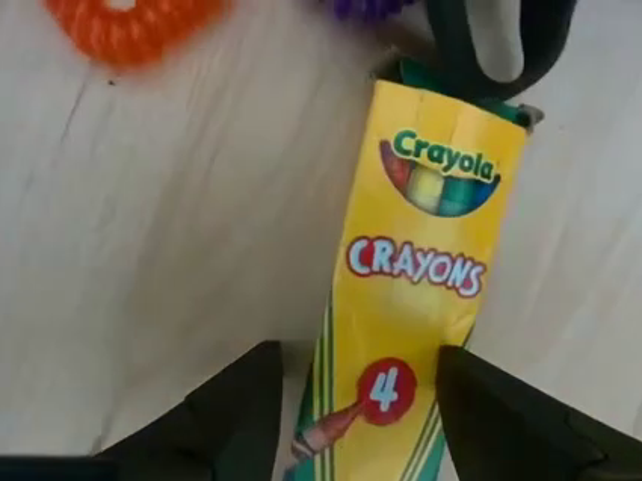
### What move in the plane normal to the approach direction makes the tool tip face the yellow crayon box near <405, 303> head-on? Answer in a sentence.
Move the gripper 1.0cm right and 1.7cm up.

